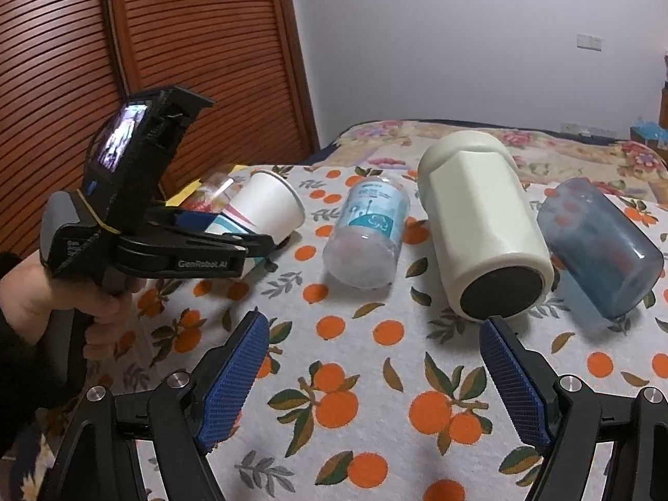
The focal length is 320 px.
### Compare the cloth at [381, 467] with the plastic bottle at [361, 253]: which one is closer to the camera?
Looking at the cloth at [381, 467] and the plastic bottle at [361, 253], what sits nearer the lens is the cloth.

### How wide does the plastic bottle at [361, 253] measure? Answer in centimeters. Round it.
The breadth of the plastic bottle at [361, 253] is about 5 centimeters.

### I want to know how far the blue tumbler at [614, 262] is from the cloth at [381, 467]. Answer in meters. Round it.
Between the blue tumbler at [614, 262] and the cloth at [381, 467], the distance is 0.19 meters.

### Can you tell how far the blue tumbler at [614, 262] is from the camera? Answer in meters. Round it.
From the viewpoint of this photo, the blue tumbler at [614, 262] is 0.16 meters away.

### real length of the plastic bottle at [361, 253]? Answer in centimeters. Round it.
Taking its longest dimension, the plastic bottle at [361, 253] measures about 9 centimeters.

